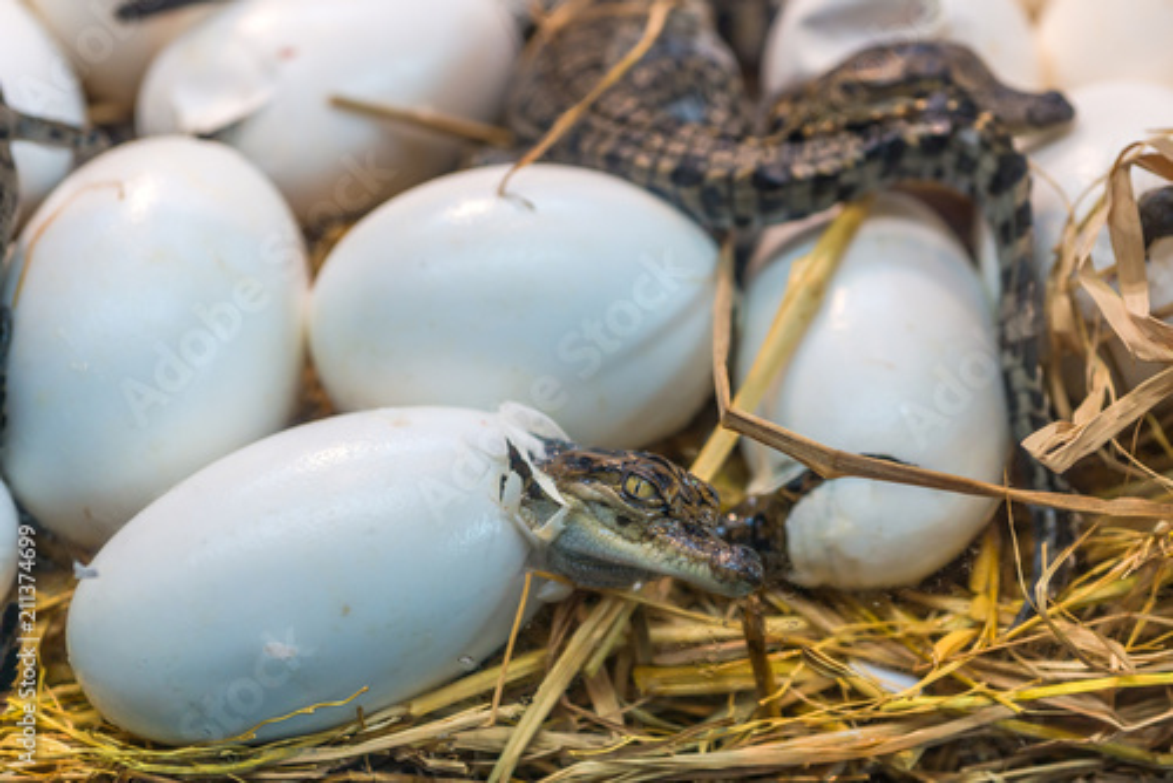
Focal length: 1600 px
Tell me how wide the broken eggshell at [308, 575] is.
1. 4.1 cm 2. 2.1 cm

1

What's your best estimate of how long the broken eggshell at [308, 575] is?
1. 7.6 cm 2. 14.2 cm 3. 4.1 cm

1

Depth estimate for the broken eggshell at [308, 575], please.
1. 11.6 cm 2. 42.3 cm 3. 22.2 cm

3

